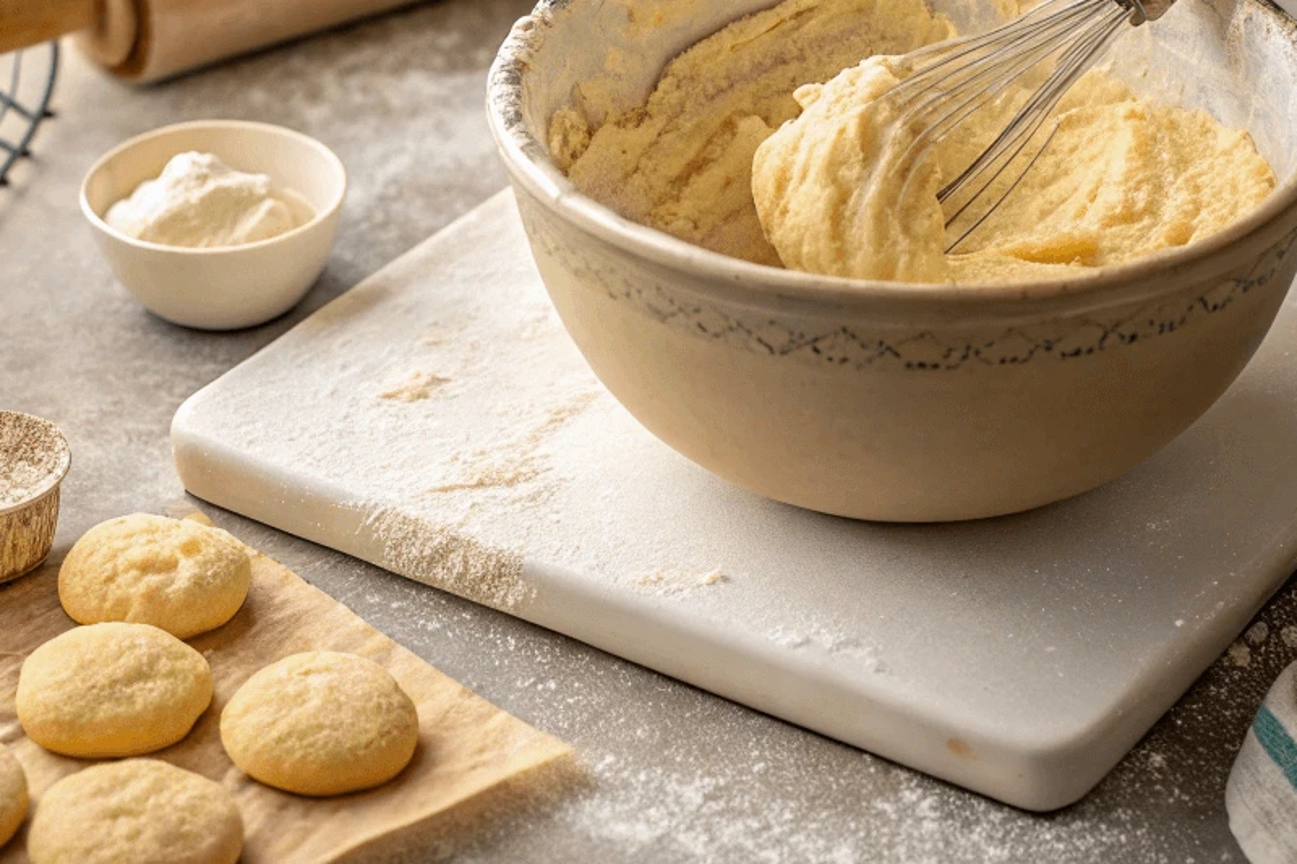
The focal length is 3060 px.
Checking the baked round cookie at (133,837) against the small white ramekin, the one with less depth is the baked round cookie.
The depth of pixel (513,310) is 83.5 centimeters.
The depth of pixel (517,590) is 74.8 centimeters.
